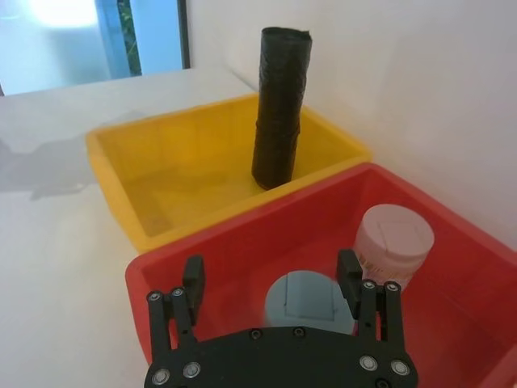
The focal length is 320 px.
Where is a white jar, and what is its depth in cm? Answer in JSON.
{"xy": [393, 239], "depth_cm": 21.3}
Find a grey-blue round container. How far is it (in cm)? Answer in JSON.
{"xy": [306, 299], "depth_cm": 17.3}
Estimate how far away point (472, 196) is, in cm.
29.6
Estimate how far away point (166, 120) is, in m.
0.345
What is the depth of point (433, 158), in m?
0.319
